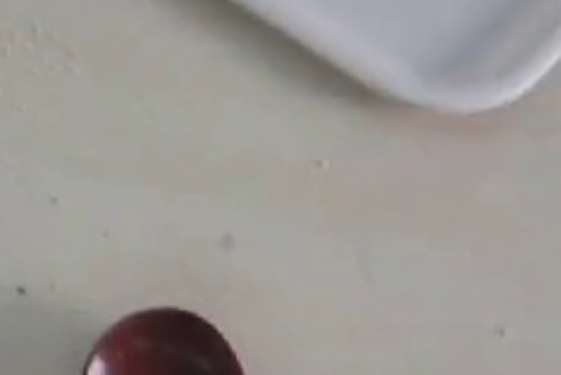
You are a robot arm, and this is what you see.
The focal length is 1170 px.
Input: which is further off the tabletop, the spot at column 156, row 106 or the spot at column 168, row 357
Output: The spot at column 168, row 357 is higher.
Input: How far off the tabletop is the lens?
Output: It's 27.8 cm up.
